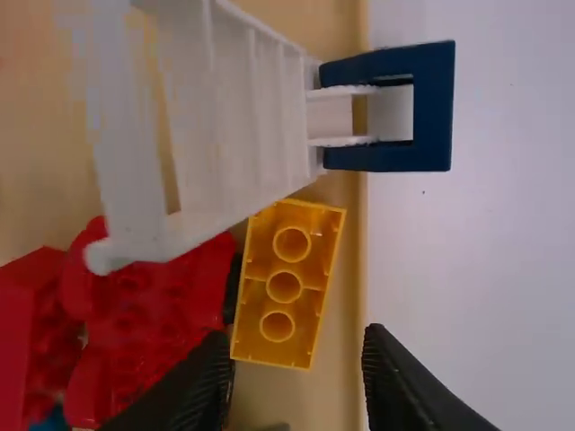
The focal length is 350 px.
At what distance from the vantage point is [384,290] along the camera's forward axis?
6.05 inches

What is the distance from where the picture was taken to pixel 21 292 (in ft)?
0.397

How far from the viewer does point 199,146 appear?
61mm

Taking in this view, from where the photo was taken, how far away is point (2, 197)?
146mm

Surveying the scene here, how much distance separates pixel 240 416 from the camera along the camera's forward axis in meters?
0.168

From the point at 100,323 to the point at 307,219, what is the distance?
87mm

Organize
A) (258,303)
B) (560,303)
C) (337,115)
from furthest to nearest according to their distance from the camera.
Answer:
(560,303) > (258,303) > (337,115)

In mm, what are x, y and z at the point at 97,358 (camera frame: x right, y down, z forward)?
(-76, 54, 134)

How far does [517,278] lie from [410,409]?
118mm

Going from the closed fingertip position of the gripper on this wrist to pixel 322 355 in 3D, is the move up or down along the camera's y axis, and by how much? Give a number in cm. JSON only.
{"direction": "down", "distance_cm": 2.7}

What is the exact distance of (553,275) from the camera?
0.150 m

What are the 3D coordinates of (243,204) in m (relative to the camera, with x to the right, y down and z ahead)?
(-0.010, -0.003, 0.070)

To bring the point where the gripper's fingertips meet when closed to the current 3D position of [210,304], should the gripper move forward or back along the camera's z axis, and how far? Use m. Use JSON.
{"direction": "forward", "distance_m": 0.027}

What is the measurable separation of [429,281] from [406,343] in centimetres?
3.2

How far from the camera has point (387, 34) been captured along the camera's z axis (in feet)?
0.420

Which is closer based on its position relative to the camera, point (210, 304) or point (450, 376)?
point (210, 304)

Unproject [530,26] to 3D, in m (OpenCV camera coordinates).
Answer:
(0.085, -0.070, 0.126)

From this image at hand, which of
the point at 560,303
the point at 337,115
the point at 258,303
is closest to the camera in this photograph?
the point at 337,115

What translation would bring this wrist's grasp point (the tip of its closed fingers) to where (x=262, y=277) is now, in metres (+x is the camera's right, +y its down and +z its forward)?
(-0.012, -0.013, 0.031)

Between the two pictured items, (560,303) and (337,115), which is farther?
(560,303)

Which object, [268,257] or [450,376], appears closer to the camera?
[268,257]

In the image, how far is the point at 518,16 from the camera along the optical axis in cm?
12.5

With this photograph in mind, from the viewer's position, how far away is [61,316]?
132 millimetres

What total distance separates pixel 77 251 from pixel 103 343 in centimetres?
3.9

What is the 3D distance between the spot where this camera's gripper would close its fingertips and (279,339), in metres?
0.036

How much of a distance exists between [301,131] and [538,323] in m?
0.141

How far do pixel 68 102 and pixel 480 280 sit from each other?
0.184 m
